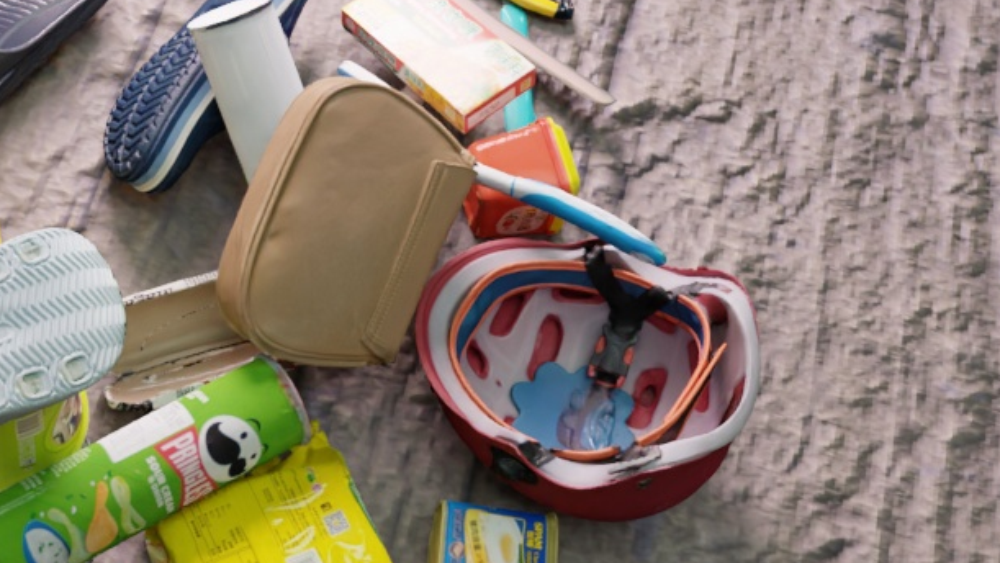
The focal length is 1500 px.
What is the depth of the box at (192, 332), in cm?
110.9
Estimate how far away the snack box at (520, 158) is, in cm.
119.9
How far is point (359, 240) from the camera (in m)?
1.019
